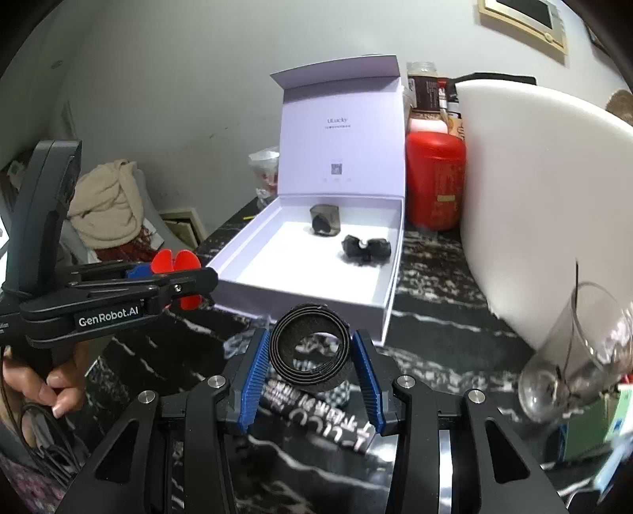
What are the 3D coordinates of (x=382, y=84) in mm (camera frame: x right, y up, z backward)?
(120, 314, -313)

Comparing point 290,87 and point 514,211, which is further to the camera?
point 290,87

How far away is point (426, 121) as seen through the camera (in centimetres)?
35.0

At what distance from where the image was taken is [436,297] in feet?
0.87

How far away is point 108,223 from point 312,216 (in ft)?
2.67

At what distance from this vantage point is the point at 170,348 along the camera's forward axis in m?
0.27

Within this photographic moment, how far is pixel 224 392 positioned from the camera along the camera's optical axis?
0.228 ft

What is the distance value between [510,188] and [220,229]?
52.2 centimetres

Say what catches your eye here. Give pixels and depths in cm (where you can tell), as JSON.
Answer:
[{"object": "glass", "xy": [574, 356]}, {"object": "black coiled strap roll", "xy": [311, 348], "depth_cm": 24.7}]

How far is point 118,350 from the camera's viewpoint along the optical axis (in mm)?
274

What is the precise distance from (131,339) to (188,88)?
77.5 cm

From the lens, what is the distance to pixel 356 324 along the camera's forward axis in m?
0.23

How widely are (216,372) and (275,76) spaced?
47.8cm

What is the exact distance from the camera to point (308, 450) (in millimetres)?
164

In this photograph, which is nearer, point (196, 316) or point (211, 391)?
point (211, 391)

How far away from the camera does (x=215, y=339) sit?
0.28 m

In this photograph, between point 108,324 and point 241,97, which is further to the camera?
point 241,97

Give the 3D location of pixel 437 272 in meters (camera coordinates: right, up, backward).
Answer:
(0.170, -0.003, -0.298)
